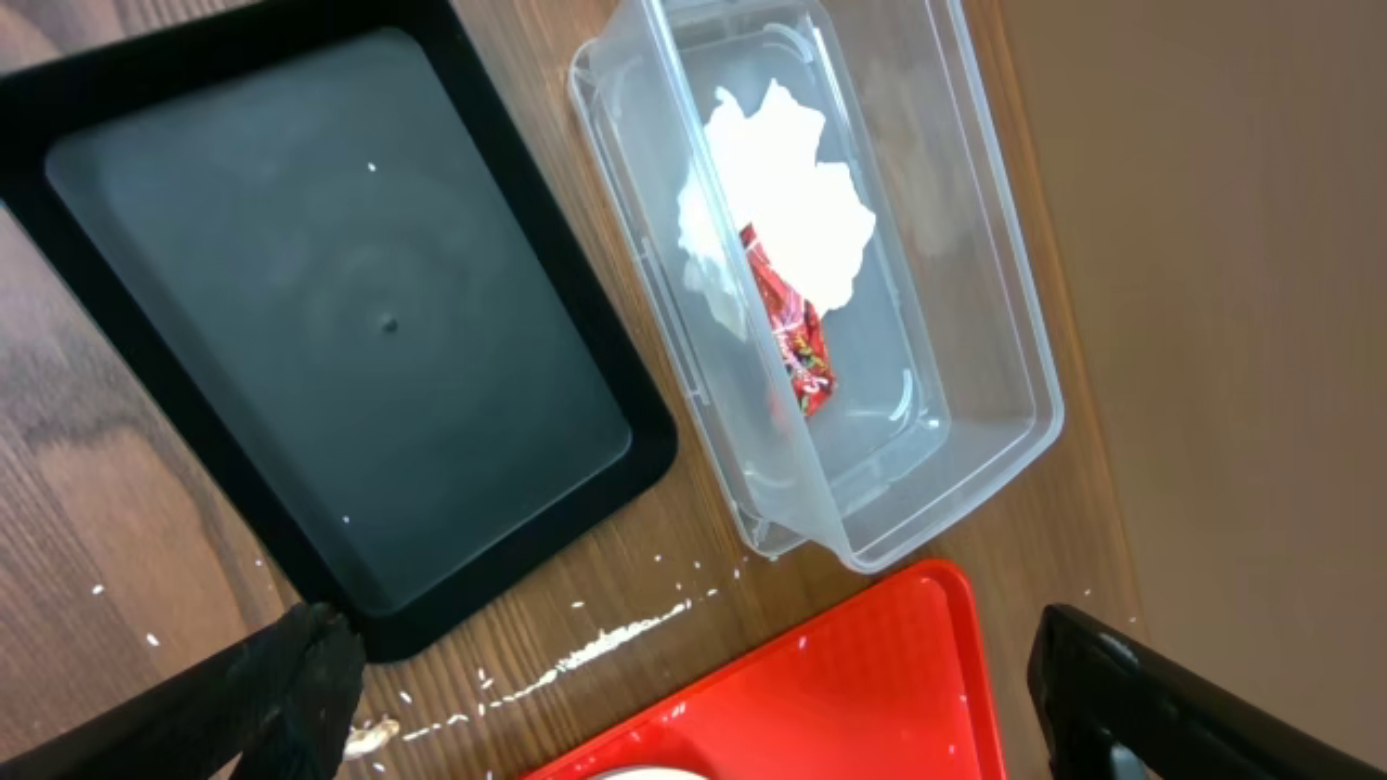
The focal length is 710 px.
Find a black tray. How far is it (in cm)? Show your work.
Location: (300, 235)
Edge pixels: (159, 402), (520, 143)
Apparent size = √((520 - 159)² + (402 - 143)²) = 444 px
True size ≈ 20.3 cm
Distance = focal length · true size / apparent size = 710 · 20.3 / 444 = 32.5 cm
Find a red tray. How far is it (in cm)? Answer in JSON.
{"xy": [854, 700], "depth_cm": 48.4}
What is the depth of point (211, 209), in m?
0.309
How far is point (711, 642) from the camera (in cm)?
43.2
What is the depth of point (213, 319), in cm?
31.0
